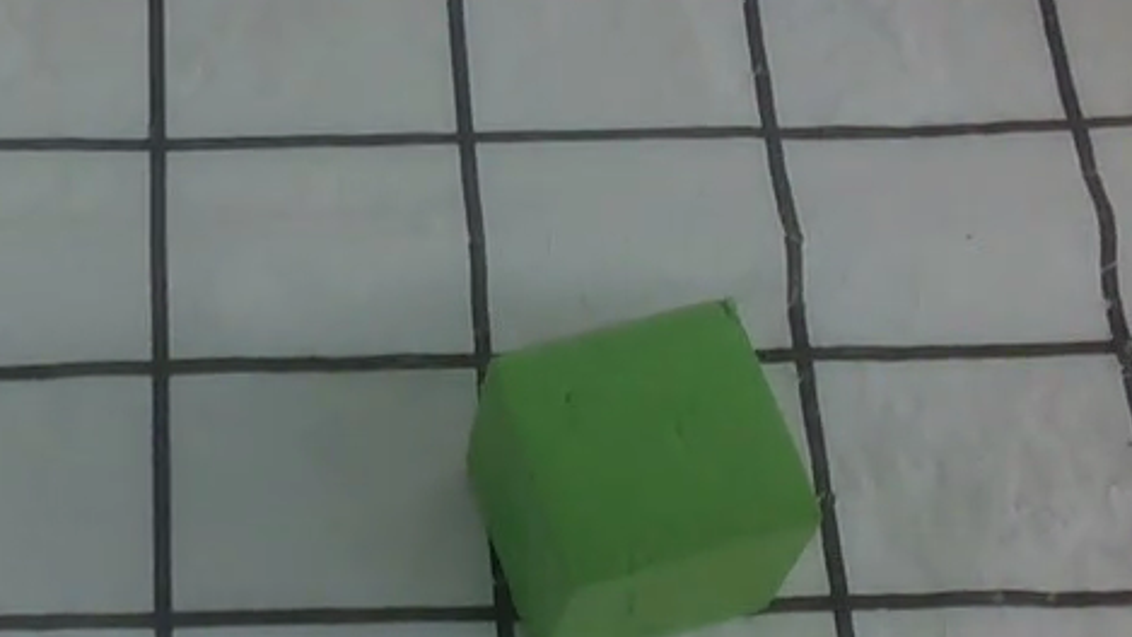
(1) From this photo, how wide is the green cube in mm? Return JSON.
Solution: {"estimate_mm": 44}
